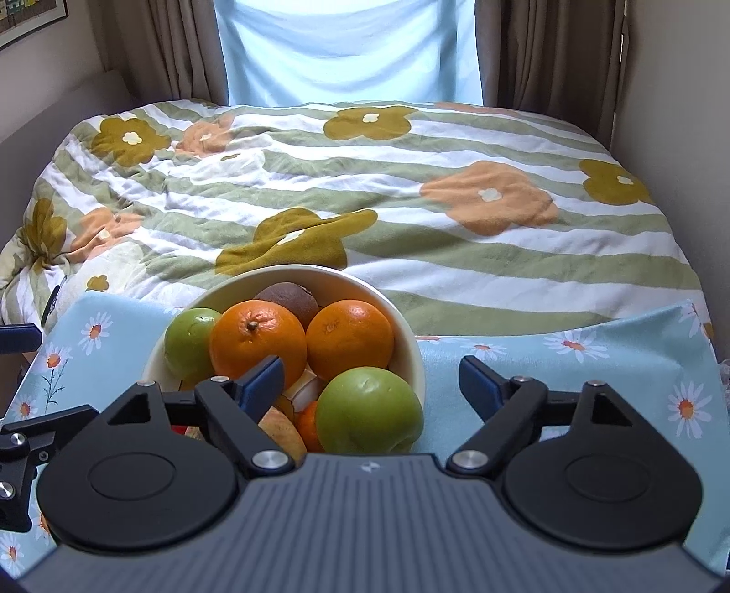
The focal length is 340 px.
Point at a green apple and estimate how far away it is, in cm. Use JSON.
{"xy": [368, 410], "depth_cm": 13.0}
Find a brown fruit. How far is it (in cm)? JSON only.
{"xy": [287, 296], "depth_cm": 23.6}
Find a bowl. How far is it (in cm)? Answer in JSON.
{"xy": [414, 361], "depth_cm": 19.9}
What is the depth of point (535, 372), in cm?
22.0
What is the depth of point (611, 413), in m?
0.07
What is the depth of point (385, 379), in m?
0.14
